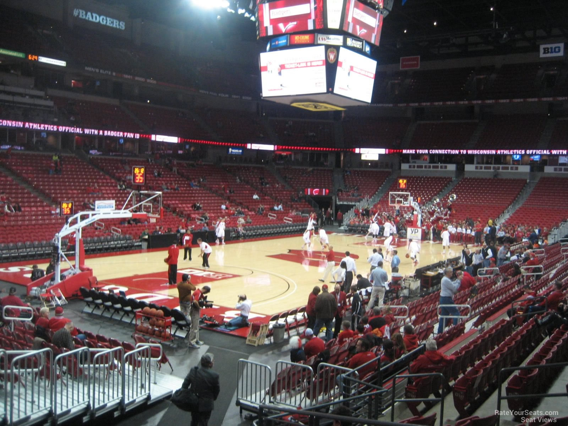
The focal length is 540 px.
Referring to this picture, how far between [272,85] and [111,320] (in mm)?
11406

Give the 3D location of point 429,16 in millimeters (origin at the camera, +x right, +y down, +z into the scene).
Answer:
(9184, -12435, 34125)

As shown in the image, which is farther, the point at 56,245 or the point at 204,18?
the point at 204,18

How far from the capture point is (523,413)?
6.44 m

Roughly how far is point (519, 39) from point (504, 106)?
9.27 meters

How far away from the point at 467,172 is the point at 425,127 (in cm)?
540

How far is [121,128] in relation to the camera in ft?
118

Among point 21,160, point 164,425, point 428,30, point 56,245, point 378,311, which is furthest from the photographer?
point 428,30

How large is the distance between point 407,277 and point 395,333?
906 centimetres

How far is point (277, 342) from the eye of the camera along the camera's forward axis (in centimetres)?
1212

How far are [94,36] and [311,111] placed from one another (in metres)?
20.3

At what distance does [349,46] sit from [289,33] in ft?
7.36

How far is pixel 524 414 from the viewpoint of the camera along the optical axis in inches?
253

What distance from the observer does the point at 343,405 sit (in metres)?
6.37

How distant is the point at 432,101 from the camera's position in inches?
1694

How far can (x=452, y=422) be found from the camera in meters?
6.51

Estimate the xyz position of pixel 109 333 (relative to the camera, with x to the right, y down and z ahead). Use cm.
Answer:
(-404, 279, 1252)

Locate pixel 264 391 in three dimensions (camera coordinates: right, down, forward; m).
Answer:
(-0.31, 2.79, 8.45)

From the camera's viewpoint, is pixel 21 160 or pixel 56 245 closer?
pixel 56 245

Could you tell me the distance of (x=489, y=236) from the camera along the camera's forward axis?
29.7 meters

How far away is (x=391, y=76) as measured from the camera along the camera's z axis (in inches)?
1879

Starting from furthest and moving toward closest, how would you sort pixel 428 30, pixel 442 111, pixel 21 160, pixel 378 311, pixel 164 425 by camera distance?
pixel 442 111 > pixel 428 30 > pixel 21 160 > pixel 378 311 > pixel 164 425

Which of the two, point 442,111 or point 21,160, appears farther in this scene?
point 442,111
